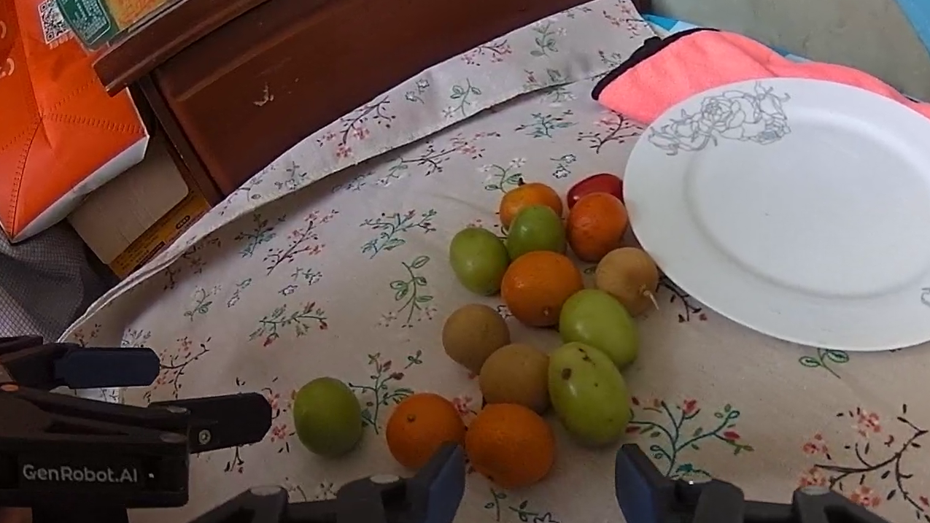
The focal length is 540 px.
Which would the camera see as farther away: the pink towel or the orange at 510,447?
the pink towel
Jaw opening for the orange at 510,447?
3.1 centimetres
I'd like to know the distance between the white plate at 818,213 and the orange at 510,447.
18.7 centimetres
